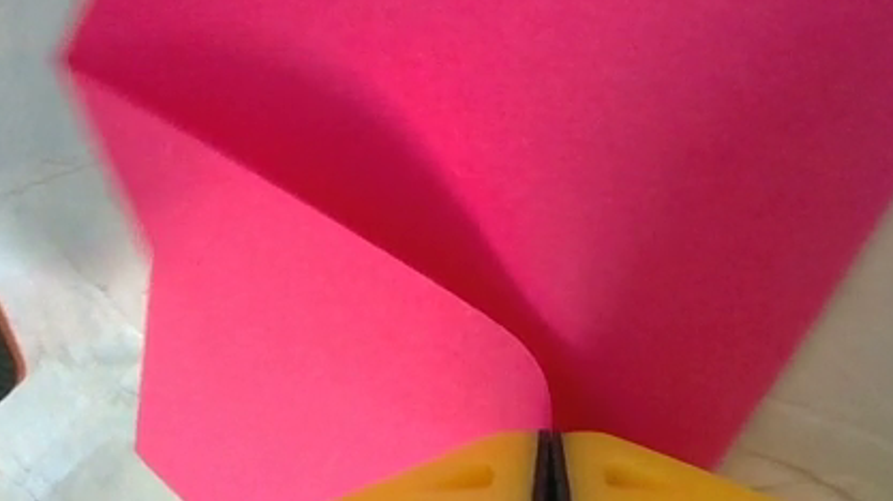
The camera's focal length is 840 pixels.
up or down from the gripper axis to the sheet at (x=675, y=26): up
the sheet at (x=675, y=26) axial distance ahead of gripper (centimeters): 0.8
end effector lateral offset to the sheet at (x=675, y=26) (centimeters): 1.1 to the right
